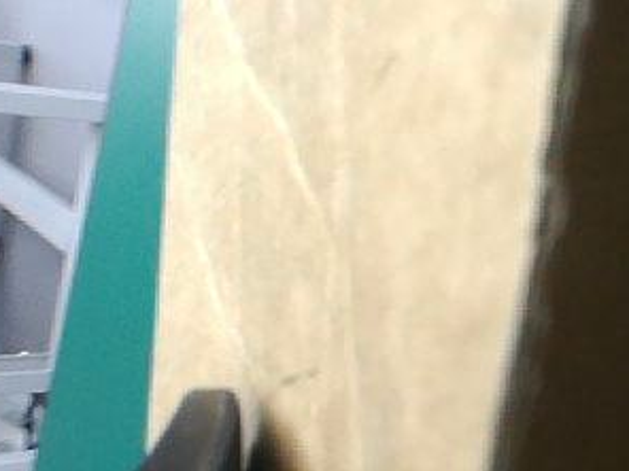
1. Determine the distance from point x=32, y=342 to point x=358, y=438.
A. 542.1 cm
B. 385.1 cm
B
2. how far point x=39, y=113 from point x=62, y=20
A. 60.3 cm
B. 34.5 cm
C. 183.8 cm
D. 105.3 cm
D
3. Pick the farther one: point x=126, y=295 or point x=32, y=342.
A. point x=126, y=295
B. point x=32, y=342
B
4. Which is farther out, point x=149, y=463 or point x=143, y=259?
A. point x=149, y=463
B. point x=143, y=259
B
